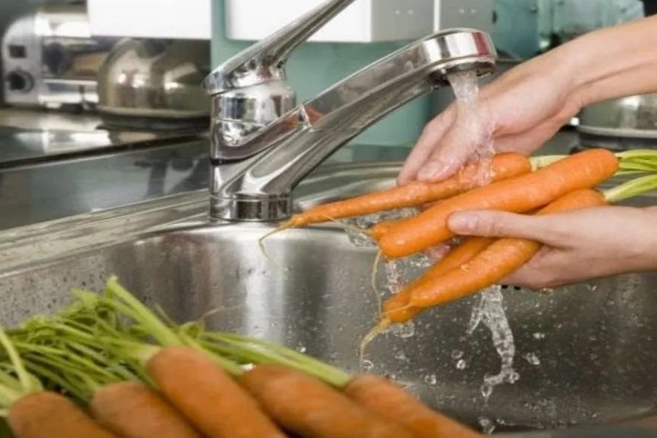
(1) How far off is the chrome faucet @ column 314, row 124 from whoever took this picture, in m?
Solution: 1.081
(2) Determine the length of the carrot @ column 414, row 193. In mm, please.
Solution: 174
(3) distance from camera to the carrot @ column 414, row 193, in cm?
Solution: 109.1
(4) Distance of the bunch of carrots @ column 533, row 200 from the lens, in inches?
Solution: 42.4
